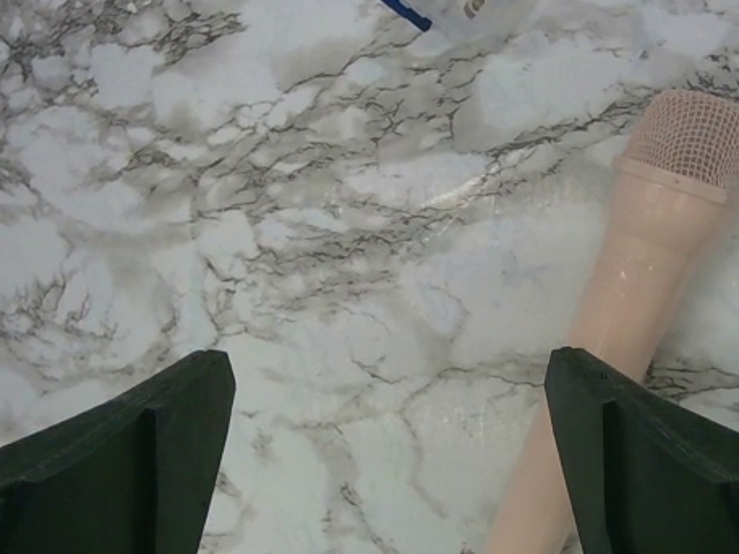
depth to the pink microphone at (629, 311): 9 inches
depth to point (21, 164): 18 inches
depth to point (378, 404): 13 inches
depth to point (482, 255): 12 inches
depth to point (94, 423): 4 inches
